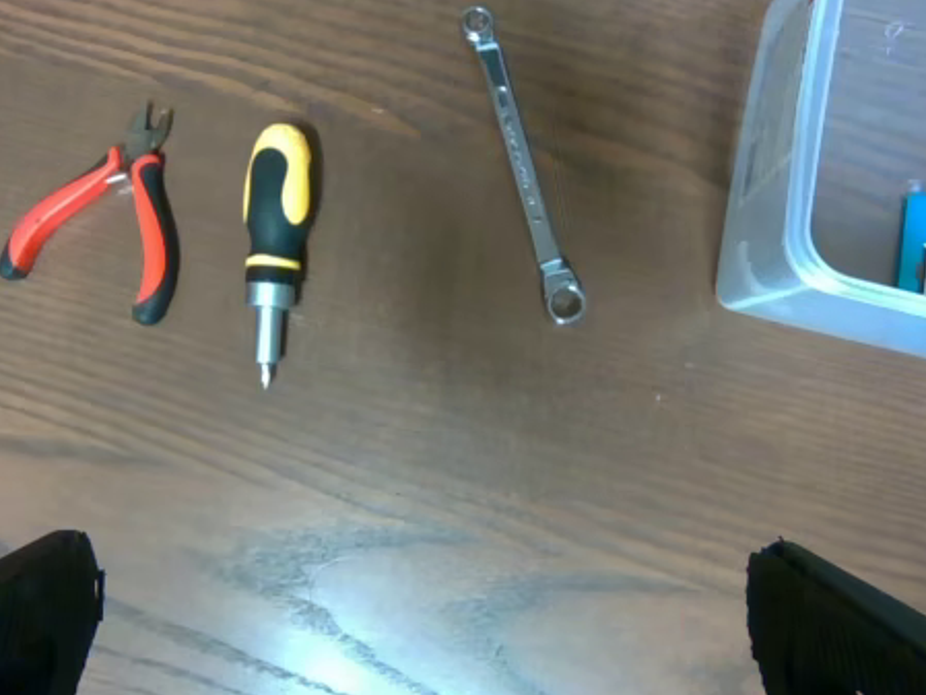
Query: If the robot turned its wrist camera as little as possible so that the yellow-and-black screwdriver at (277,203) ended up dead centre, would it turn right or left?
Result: Left
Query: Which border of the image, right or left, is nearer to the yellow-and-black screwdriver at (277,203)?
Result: Left
